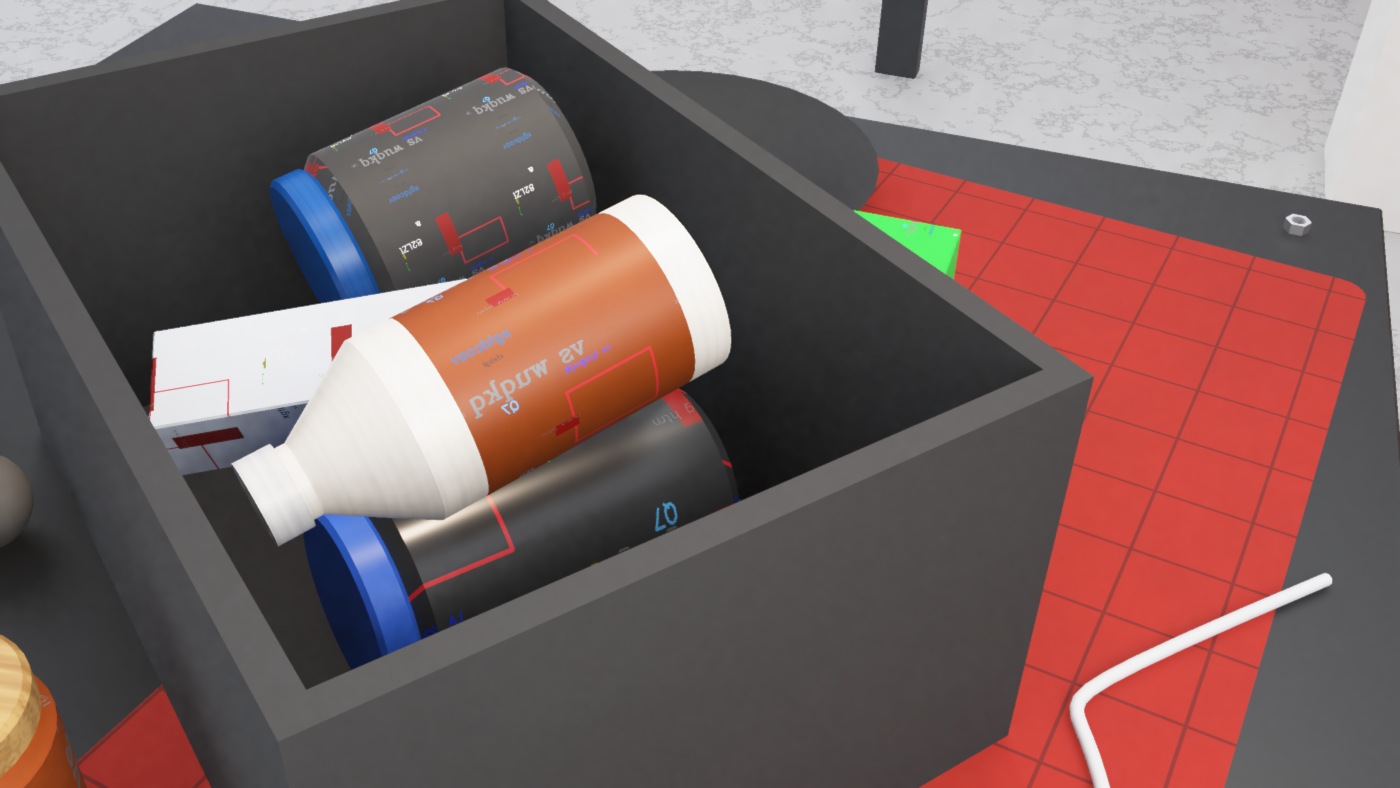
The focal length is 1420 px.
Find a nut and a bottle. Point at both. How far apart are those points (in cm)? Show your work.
Nut: pixel (1297, 224), depth: about 84.1 cm
Bottle: pixel (497, 375), depth: about 44.7 cm
Difference across the image: about 42.7 cm
Depth difference = 84.1 - 44.7 = 39.4 cm
Distance = sqrt(difference across the image^2 + depth difference^2) = sqrt(42.7^2 + 39.4^2) = 58.1 cm
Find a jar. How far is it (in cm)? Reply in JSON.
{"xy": [436, 191], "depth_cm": 56.3}
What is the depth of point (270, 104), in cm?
63.8
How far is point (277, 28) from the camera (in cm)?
63.0
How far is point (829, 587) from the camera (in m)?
0.416
